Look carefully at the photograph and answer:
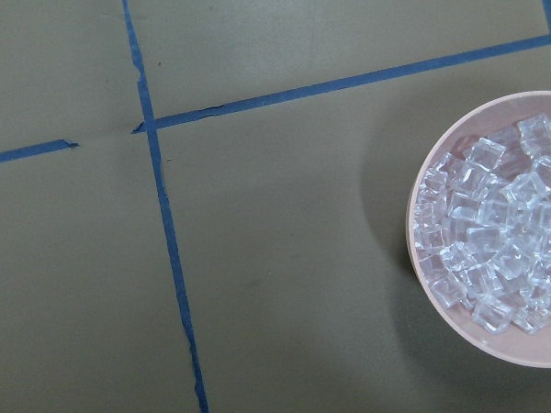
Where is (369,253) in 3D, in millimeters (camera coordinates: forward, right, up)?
(403, 89, -45)

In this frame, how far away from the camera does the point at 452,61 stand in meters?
0.408

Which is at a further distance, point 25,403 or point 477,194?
point 25,403

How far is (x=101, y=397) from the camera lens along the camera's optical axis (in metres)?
0.407

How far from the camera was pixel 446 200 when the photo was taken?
357mm

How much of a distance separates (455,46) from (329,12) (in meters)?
0.127

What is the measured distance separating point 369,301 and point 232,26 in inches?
11.75

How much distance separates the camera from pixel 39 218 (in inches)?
16.40

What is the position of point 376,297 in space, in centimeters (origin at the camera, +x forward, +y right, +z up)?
(40.0, 9.5, -8.6)

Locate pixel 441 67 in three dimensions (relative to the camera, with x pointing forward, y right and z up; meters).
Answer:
(0.408, 0.160, 0.135)

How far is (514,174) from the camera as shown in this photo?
35.3 cm

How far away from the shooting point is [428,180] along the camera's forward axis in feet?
1.163

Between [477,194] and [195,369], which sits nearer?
[477,194]

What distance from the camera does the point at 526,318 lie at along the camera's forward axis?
34.7 cm

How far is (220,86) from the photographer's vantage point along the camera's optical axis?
1.365 ft

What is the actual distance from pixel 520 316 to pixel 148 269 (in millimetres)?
332

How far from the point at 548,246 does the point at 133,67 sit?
409 millimetres

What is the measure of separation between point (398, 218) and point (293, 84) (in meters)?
0.164

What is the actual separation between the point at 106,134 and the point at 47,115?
6.3 cm

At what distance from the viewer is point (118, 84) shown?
1.376ft

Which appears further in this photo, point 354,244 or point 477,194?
point 354,244
